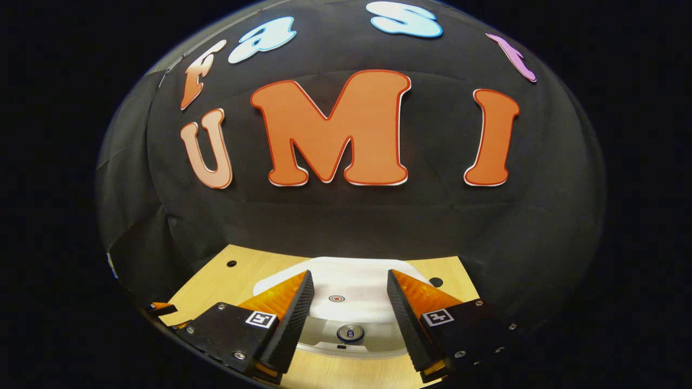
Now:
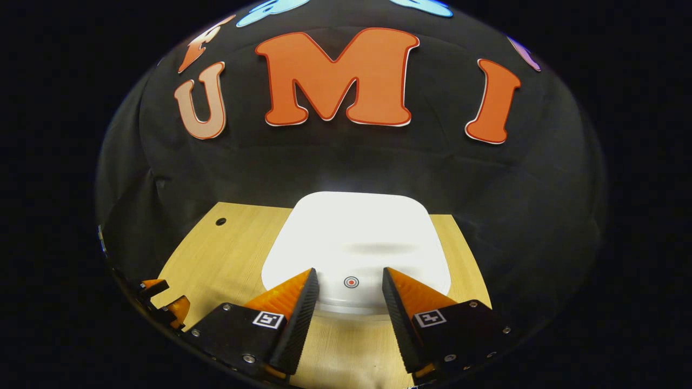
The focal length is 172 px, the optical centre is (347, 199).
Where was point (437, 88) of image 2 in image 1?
[433, 139]
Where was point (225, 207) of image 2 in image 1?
[236, 250]
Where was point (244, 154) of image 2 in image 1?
[251, 206]
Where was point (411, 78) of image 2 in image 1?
[405, 131]
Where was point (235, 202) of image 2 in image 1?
[246, 247]
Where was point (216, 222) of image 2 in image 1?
[227, 264]
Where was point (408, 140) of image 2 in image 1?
[407, 195]
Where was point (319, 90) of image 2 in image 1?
[316, 151]
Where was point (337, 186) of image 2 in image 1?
[341, 240]
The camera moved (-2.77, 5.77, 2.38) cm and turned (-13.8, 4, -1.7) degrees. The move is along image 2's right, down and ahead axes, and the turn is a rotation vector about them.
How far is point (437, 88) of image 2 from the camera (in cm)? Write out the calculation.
Same point in image 1: (433, 139)
Lens distortion: too large to triangulate
Estimated depth ~ 25.5 cm
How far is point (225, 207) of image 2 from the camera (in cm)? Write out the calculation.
Same point in image 1: (236, 250)
Lens distortion: too large to triangulate
Estimated depth ~ 66.6 cm
